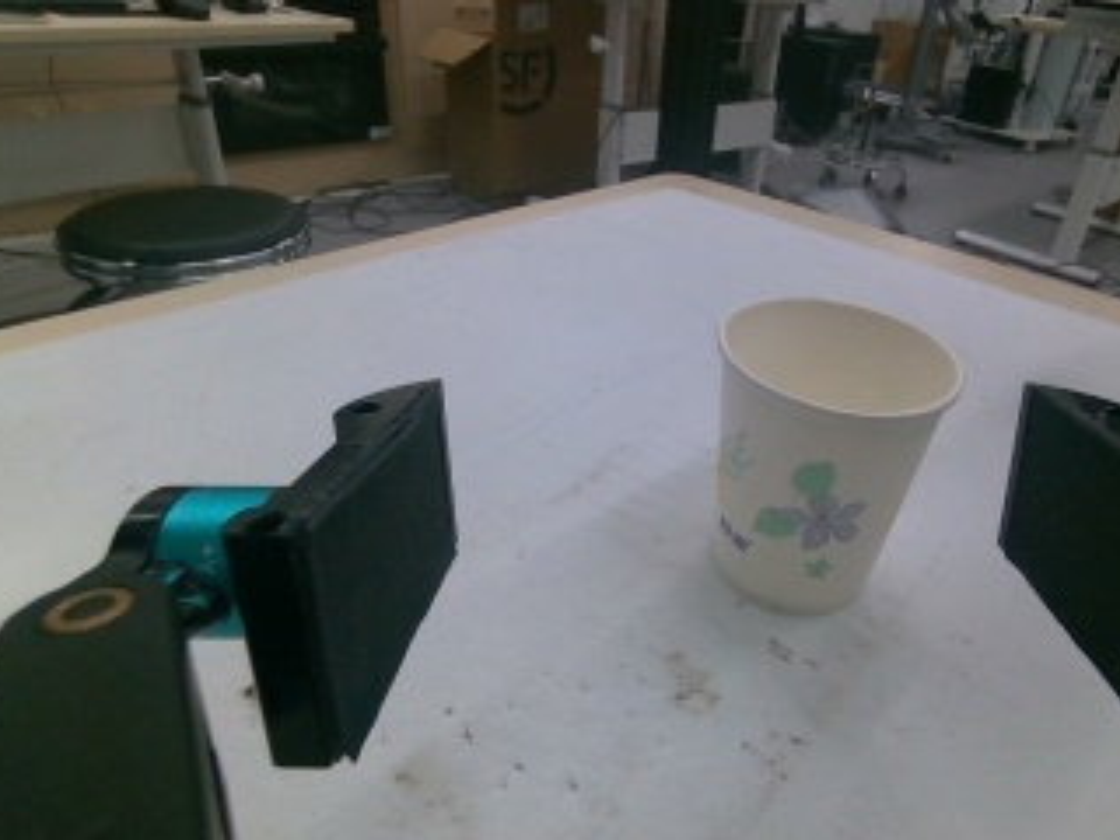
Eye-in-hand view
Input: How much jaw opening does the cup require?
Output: 5.6 centimetres.
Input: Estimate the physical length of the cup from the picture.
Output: 9.5 centimetres.
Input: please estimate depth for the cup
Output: 24.7 centimetres.
